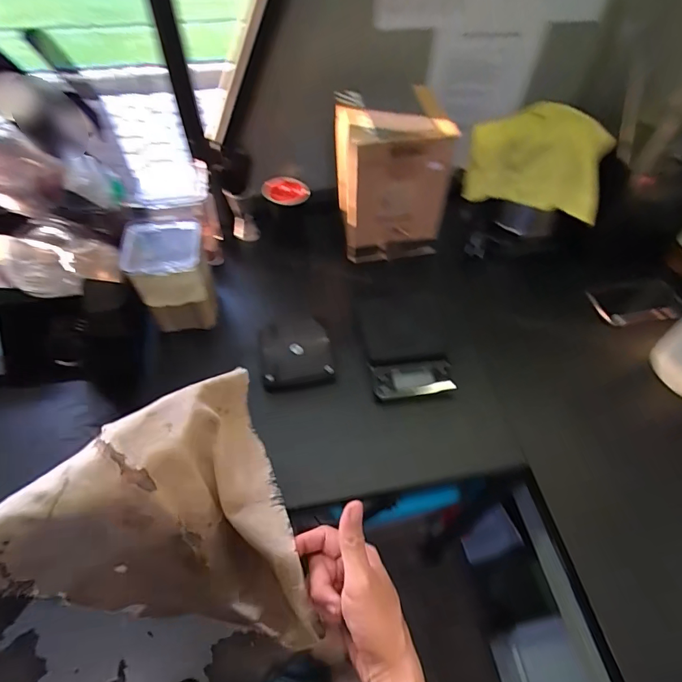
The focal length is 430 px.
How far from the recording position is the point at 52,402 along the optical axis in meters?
0.651

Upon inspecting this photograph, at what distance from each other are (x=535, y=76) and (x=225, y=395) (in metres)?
0.927

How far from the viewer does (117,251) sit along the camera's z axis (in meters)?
0.648

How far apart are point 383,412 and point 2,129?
60.7 centimetres

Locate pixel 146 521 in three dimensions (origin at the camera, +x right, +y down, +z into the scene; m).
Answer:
(-0.180, 0.166, 0.399)

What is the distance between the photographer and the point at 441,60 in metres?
0.817

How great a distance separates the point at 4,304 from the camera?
527 mm

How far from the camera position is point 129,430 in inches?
15.28

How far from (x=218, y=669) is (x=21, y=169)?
4.403 ft

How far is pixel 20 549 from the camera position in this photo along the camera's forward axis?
355 mm

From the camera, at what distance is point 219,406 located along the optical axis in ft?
1.451

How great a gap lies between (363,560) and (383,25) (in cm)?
80.6

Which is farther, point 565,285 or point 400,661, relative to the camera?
point 565,285

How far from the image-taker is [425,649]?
49.13 inches

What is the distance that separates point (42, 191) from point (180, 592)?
0.494 meters

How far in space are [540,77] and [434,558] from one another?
1.307 metres

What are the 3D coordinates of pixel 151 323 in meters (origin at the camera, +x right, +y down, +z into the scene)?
(-0.313, -0.030, 0.715)

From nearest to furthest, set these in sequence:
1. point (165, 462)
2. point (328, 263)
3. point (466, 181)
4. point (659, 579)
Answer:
point (165, 462) < point (659, 579) < point (466, 181) < point (328, 263)

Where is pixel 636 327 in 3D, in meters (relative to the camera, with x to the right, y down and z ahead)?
(0.534, -0.025, 0.780)

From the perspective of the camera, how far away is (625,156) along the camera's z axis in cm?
75.6

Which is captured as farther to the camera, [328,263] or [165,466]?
[328,263]

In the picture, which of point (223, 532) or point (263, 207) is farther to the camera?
point (263, 207)

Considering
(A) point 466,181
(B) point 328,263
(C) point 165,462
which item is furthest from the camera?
(B) point 328,263
